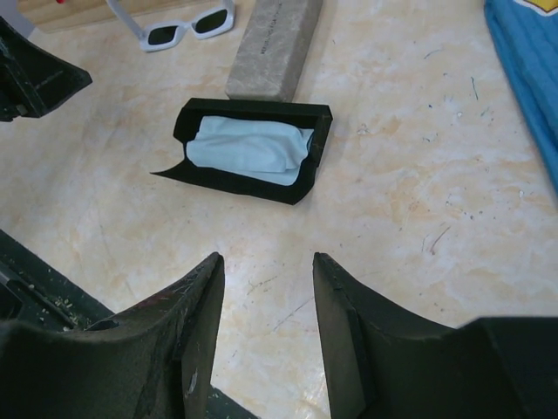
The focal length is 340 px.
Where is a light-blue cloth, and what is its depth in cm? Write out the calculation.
Location: (264, 150)
Edge pixels: (241, 175), (253, 120)
Size in the image = √((253 - 241)² + (175 - 120)²) = 56 px
True size ≈ 6.1 cm
Depth = focal length · true size / size in the image = 340 · 6.1 / 56 = 37.0 cm
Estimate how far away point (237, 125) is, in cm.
36.8
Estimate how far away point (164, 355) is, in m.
0.066
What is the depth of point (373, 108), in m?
0.326
